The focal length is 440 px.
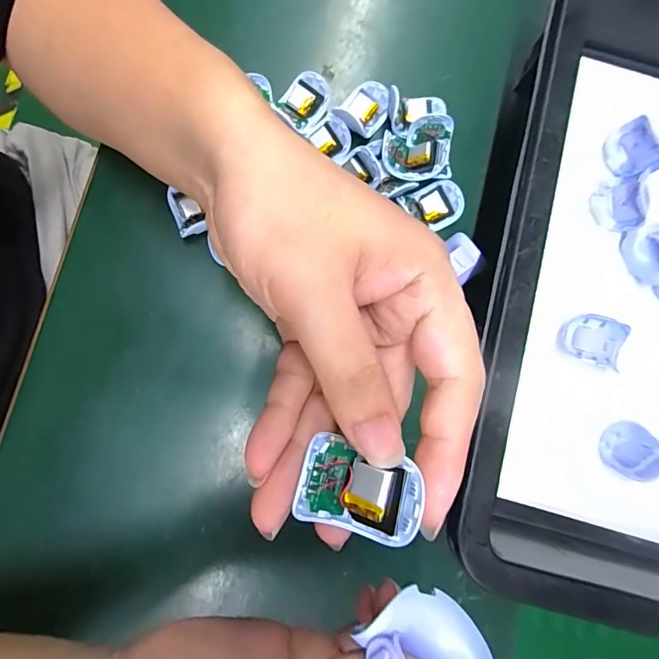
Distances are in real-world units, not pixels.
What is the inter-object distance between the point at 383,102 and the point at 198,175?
0.175 m

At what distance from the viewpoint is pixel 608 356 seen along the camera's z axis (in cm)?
28.2

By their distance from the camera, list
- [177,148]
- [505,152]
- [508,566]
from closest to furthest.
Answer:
[177,148]
[508,566]
[505,152]

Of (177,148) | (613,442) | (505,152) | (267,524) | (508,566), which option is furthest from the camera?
(505,152)

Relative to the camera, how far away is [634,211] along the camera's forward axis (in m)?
0.296

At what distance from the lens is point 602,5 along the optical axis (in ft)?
0.946

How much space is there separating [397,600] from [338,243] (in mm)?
114

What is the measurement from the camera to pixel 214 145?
162mm

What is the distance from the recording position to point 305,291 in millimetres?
142

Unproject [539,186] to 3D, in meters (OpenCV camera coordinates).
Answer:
(0.108, -0.075, 0.232)

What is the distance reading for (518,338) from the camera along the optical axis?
0.733ft

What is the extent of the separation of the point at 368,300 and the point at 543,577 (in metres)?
0.157

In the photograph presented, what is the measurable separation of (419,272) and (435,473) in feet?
0.222

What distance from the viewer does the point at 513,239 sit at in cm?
23.2

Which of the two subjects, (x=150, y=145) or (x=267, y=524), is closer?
(x=267, y=524)

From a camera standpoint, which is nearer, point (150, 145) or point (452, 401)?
point (452, 401)

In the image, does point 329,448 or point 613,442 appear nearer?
point 329,448

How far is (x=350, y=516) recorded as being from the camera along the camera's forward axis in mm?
163

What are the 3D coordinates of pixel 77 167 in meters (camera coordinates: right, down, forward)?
(-0.275, -0.176, 0.445)

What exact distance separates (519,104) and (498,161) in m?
0.045

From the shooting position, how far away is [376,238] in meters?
0.151

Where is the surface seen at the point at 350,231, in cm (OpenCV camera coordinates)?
(0.7, -3.4, 14.8)

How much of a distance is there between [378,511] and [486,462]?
0.278ft
